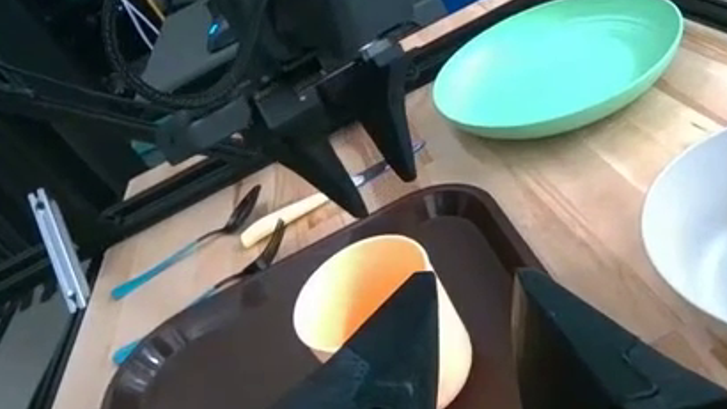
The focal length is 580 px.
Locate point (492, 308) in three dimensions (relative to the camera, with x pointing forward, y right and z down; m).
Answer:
(0.397, 0.090, 0.073)

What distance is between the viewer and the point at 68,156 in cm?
76.4

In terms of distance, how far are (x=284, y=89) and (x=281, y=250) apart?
30.0 cm

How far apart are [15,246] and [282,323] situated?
476mm

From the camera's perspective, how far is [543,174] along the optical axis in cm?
48.6

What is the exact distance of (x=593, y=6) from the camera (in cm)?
61.9

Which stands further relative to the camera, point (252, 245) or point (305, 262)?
point (252, 245)

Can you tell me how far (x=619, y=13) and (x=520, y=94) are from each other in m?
0.143

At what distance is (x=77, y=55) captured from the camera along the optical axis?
3.465 meters

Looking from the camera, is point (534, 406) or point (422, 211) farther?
point (422, 211)

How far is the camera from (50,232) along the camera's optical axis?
70.0cm

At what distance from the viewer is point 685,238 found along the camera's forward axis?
0.330 m

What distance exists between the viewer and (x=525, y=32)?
2.141ft

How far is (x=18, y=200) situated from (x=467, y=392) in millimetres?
591

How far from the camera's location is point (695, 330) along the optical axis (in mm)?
317

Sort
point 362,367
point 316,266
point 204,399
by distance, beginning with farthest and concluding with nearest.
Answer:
1. point 316,266
2. point 204,399
3. point 362,367

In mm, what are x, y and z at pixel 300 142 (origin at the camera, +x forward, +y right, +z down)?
(309, -32, -33)

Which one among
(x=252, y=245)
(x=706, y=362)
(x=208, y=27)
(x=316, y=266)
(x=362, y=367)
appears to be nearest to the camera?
(x=362, y=367)

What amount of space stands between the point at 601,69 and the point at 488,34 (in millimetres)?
151

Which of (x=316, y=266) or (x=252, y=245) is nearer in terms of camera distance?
(x=316, y=266)

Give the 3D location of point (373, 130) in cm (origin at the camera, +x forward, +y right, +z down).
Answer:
(35.5, 0.7, -4.6)

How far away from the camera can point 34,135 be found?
2.326 ft

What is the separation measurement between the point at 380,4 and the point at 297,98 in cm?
6.7
